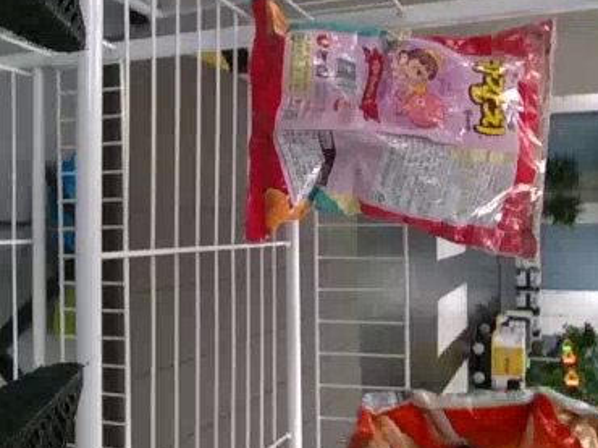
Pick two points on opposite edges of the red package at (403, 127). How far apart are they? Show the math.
True size ~ 21.4 cm
Endpoints: (253, 118), (545, 137)
Size in the image = sqrt((545 - 253)**2 + (137 - 118)**2) = 293 px
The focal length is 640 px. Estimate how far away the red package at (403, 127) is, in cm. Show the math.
Depth = focal length * true size / size in the image = 640 * 21.4 / 293 = 46.7 cm
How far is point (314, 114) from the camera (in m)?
0.438
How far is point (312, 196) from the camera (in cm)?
46.9
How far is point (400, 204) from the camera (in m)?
0.452
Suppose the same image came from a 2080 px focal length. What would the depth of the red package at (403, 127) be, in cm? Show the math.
Depth = focal length * true size / size in the image = 2080 * 21.4 / 293 = 151.9 cm
